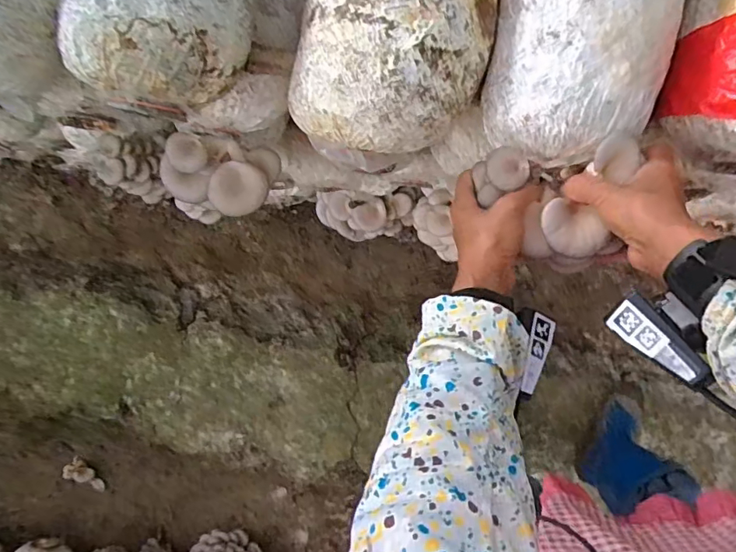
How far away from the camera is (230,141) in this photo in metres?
0.591

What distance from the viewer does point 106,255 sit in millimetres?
1273

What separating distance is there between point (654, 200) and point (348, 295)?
3.076 feet

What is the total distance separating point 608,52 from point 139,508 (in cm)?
145.0

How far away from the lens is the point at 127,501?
1339 millimetres

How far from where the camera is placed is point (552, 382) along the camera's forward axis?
1119 mm

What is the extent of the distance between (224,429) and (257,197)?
729 millimetres

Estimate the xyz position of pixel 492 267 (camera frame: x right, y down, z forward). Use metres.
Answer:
(0.092, -0.006, 0.384)

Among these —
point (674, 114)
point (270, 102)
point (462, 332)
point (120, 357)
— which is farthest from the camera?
point (120, 357)

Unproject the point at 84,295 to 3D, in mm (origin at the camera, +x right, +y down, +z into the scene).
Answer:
(-634, 44, 1157)

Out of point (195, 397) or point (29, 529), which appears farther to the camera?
point (29, 529)

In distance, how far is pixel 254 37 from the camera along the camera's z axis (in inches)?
20.50

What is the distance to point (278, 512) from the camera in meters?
1.293

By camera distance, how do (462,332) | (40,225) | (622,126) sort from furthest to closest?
1. (40,225)
2. (622,126)
3. (462,332)

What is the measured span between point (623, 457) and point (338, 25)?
1013 millimetres

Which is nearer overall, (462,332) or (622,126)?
(462,332)

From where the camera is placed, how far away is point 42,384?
1.202m

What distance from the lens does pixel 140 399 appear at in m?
1.159

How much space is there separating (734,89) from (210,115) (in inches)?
18.49

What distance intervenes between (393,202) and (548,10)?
60.6 cm

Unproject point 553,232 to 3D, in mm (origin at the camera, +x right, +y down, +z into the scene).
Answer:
(144, -34, 402)

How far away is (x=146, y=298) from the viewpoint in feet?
3.816

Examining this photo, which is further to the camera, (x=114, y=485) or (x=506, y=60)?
(x=114, y=485)
